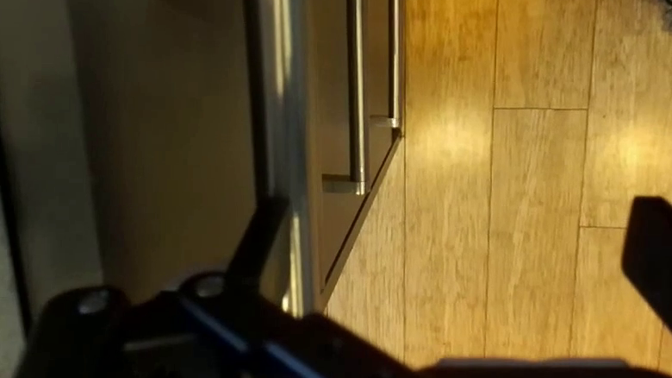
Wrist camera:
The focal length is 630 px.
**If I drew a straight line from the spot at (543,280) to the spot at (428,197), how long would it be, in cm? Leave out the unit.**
22.3

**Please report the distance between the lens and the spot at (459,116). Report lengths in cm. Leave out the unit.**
96.1

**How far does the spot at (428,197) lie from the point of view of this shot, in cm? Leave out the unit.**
100.6

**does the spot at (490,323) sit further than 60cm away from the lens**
Yes.

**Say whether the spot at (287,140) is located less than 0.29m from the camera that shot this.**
Yes.

